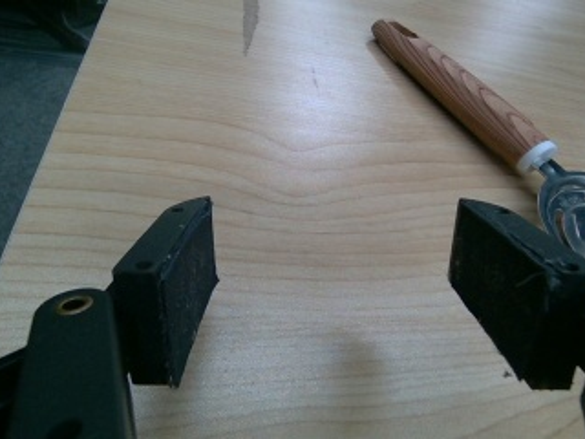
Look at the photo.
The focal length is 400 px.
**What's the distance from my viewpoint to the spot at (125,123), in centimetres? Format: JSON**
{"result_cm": 15.3}

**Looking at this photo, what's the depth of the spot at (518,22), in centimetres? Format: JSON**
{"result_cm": 30.0}

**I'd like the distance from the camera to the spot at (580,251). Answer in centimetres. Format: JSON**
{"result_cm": 14.9}

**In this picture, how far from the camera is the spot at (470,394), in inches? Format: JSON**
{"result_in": 4.6}

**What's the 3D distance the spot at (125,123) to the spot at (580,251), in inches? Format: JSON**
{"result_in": 7.1}

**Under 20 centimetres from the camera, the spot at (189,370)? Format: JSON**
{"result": true}

